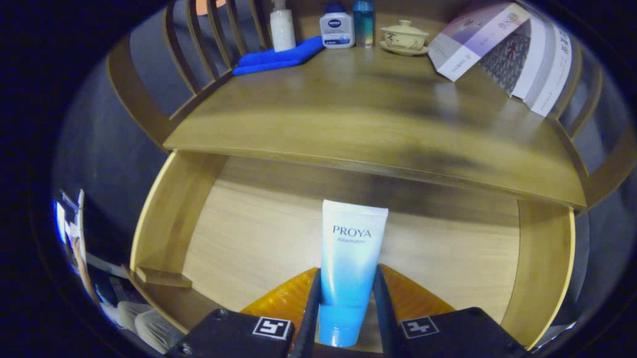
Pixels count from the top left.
Q: How far back from the lens is the countertop at x=370, y=114, in millimeters? A rough figure will do. Write numbers in words.
A: one hundred fifty-eight millimetres
Q: How far is the spot at pixel x=244, y=219 from me, looking through this camera, in millimeters? A rough figure will do. Write numbers in words.
A: two hundred sixty millimetres
Q: Taking 70 millimetres as the threshold, is the spot at pixel x=428, y=284 beyond it from the camera? Write 1 for yes and 0 for no.
A: 1
Q: Estimate the camera's range to the spot at pixel x=407, y=262. Give it in millimeters. A rough figure will do. Write numbers in words.
A: one hundred eighty-three millimetres
Q: How far away from the viewer does the spot at pixel x=438, y=68 sit, in millimeters? A rough figure will do. Write numbers in words.
A: one hundred eighty-two millimetres
Q: Is the spot at pixel x=362, y=43 further away from the camera than the spot at pixel x=311, y=230? Write 1 for yes and 0 for no.
A: 1
